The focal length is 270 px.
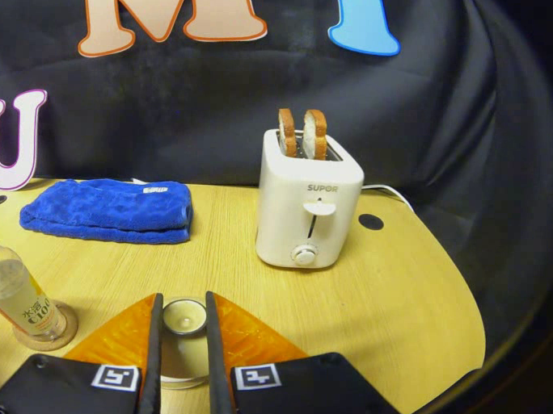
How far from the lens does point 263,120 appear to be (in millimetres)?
517

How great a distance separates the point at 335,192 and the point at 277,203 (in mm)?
74

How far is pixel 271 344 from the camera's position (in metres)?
0.098

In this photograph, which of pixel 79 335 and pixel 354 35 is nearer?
pixel 79 335

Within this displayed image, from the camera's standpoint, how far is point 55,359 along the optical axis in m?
0.049

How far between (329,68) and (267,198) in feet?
1.132

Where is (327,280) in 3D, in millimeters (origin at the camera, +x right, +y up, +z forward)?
(81, -121, 369)

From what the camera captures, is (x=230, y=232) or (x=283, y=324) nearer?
(x=283, y=324)

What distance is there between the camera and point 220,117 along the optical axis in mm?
503

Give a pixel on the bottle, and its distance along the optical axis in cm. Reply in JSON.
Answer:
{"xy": [10, 286], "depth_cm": 12.4}

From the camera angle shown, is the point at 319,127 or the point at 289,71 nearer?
the point at 319,127

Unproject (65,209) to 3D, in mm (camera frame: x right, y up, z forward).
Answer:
(-386, -13, 367)

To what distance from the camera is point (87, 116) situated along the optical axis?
44.3cm

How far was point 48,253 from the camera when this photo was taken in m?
0.298

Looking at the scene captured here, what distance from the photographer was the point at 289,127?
358 millimetres

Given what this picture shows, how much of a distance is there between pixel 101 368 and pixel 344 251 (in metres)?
0.415

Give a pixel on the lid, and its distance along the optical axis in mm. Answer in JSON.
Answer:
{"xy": [184, 317], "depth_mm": 123}

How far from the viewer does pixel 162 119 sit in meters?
0.488

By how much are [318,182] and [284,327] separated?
0.645 feet
